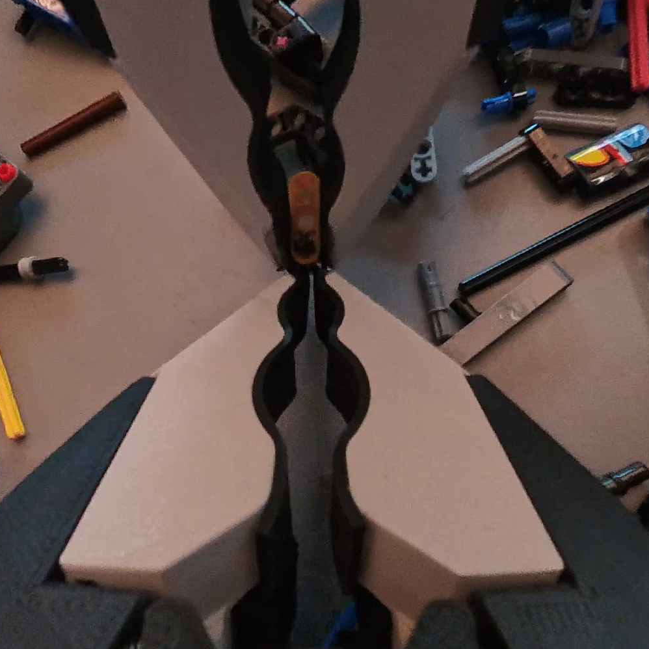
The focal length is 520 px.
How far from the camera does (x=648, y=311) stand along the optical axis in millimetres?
144

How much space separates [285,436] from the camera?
14.8cm

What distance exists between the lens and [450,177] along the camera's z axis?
0.162 m

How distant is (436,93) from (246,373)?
61mm

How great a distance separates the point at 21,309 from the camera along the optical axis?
6.71 inches

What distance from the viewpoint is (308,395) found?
15.0cm

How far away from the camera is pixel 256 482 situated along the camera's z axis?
2.93 inches

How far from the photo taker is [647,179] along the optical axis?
0.504ft

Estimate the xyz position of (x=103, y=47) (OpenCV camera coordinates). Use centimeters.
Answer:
(-3.7, -4.7, 8.8)

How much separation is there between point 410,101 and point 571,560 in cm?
7.6

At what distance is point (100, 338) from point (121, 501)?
10.3cm

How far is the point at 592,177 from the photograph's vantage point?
14.9cm

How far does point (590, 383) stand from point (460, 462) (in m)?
0.081

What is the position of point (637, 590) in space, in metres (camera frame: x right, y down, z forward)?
(0.037, 0.031, 0.062)

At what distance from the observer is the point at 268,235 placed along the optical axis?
0.391 feet

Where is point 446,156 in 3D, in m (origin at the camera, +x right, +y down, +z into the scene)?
(0.038, -0.052, 0.164)
